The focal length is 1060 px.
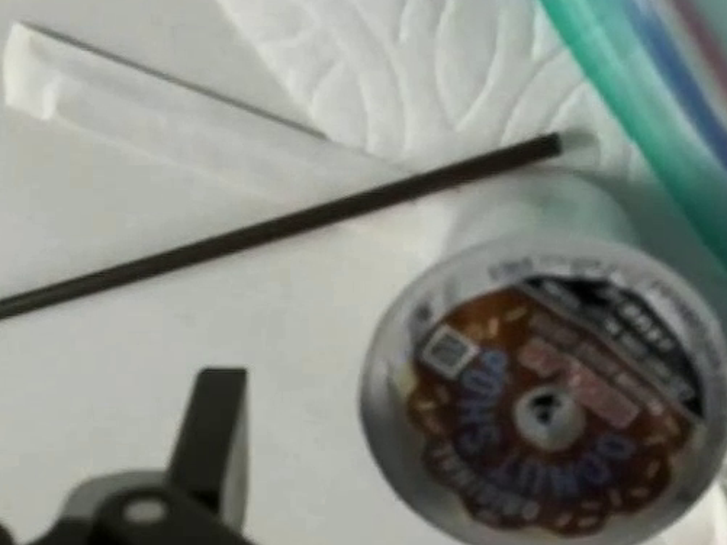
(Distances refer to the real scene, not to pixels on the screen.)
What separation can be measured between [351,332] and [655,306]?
0.071 m

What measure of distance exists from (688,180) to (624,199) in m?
0.020

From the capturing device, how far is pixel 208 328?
0.646 ft

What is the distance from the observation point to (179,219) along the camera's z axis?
0.187 meters

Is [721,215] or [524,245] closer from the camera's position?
[524,245]

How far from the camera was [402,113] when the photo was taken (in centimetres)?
17.3

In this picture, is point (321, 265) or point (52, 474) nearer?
point (321, 265)

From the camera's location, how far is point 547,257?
5.27 inches

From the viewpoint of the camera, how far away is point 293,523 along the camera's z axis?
216 millimetres

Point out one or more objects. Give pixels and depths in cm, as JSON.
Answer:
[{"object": "dark stir stick", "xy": [251, 232], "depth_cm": 18.4}, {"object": "white container", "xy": [552, 410], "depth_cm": 14.3}]

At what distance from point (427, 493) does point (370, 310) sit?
0.050 metres

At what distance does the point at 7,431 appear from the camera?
0.697 feet

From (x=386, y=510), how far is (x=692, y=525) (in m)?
0.058

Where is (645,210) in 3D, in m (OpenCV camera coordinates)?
(0.046, -0.010, 0.176)

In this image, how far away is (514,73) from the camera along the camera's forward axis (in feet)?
0.554

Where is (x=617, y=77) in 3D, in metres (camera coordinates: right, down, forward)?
(0.036, -0.027, 0.151)

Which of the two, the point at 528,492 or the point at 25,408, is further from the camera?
the point at 25,408

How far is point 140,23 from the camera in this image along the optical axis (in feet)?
0.565
